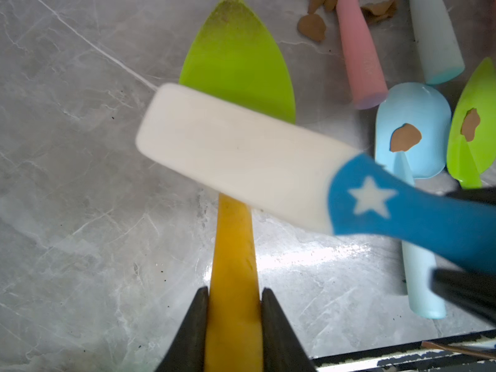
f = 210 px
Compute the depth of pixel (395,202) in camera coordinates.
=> 2.6 in
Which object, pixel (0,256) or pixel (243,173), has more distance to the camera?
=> pixel (0,256)
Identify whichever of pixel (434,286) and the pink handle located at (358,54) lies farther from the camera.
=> the pink handle located at (358,54)
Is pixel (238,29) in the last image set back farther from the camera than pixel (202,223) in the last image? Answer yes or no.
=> no
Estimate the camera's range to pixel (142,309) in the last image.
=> 8.2 in
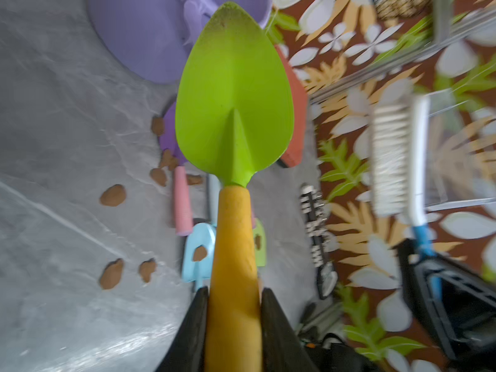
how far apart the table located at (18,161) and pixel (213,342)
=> 10.6 in
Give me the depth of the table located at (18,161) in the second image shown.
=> 7.8 in
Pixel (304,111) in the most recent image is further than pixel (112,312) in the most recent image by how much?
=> 15.0 in
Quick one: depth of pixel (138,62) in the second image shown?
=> 11.0 in
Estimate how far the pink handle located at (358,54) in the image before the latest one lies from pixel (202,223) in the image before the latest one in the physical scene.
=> 7.9 in
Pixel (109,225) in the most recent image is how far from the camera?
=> 9.9 in
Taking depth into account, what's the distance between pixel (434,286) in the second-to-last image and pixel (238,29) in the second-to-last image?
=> 5.6 in
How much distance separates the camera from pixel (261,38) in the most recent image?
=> 4.9 in
